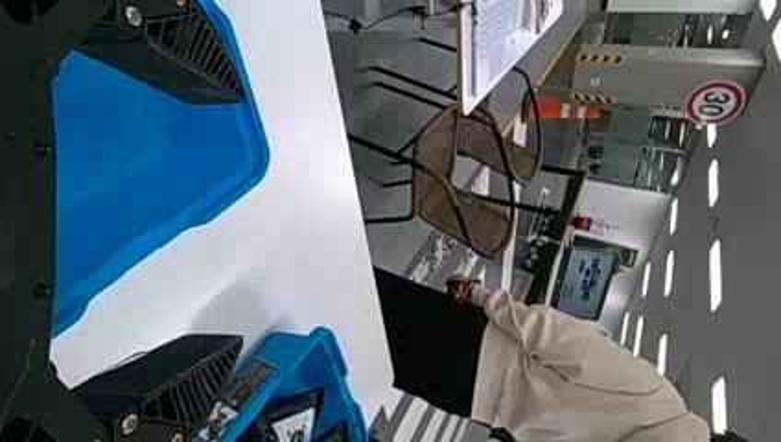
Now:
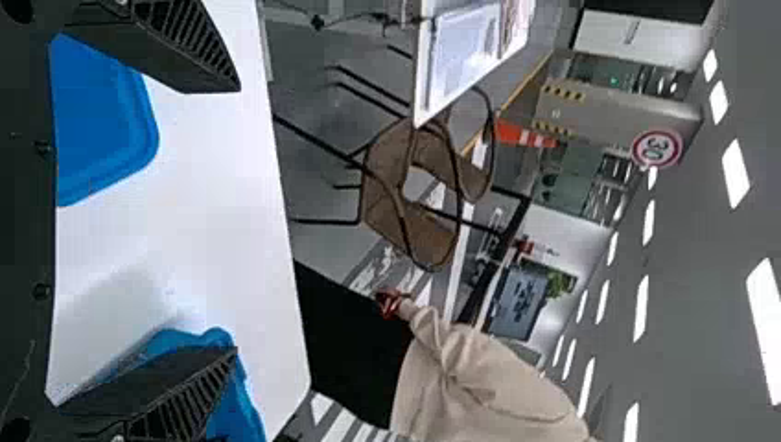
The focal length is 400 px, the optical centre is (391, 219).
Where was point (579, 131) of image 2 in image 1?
[622, 97]
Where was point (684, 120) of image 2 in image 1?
[742, 68]
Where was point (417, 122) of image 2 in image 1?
[466, 109]
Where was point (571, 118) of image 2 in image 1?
[613, 84]
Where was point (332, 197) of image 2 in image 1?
[381, 196]
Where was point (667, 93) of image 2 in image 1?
[719, 41]
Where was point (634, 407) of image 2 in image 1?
[720, 383]
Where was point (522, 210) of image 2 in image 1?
[575, 186]
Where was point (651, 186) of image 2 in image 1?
[710, 145]
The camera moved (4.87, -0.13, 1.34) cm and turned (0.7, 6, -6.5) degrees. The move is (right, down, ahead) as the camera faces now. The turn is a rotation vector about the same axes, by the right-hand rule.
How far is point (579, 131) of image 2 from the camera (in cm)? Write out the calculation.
Match in image 1: (622, 97)
Lens distortion: small
With the camera's turn undone = (622, 97) rotated by (-0.7, -6, 6.5) degrees = (580, 132)
Shift in x = 580 - 579 = 1 px, too small to triangulate
Depth by eye ~ 749.3 cm
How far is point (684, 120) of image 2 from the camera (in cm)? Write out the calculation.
Match in image 1: (742, 68)
Lens distortion: small
With the camera's turn undone = (742, 68) rotated by (-0.7, -6, 6.5) degrees = (686, 120)
Shift in x = 686 - 684 = 2 px, too small to triangulate
Depth by eye ~ 662.6 cm
